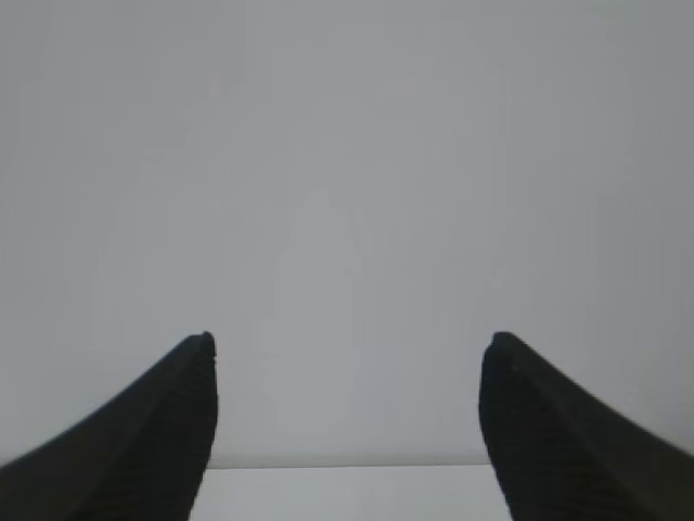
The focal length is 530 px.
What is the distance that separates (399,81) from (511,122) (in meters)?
0.097

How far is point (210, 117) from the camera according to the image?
1.452 feet

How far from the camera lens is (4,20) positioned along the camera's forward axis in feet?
1.387

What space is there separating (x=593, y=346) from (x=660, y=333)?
0.059m

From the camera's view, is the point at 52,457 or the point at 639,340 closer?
the point at 52,457

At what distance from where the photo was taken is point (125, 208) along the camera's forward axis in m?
0.473

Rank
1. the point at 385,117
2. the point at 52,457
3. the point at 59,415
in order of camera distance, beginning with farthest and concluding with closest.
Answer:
the point at 59,415, the point at 385,117, the point at 52,457

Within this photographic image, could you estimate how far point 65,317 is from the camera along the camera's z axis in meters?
0.520

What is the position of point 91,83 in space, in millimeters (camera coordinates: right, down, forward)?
(-210, -129, 437)

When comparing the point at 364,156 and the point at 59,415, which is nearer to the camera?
the point at 364,156

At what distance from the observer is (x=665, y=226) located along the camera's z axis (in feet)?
1.507

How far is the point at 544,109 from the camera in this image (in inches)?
16.90

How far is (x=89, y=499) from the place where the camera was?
0.212 feet

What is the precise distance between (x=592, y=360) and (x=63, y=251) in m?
0.502

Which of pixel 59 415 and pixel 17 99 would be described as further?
pixel 59 415

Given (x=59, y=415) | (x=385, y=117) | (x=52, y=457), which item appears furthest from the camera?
(x=59, y=415)

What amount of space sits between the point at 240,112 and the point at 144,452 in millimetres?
390

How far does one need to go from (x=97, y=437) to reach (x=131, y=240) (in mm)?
438

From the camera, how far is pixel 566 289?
48.1 centimetres

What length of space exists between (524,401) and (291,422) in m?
0.503

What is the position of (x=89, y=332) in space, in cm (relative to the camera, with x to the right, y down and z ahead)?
(-25.5, 9.0, 52.6)

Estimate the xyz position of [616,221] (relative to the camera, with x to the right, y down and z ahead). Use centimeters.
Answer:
(22.9, -1.6, 45.9)

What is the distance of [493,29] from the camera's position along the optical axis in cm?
41.5
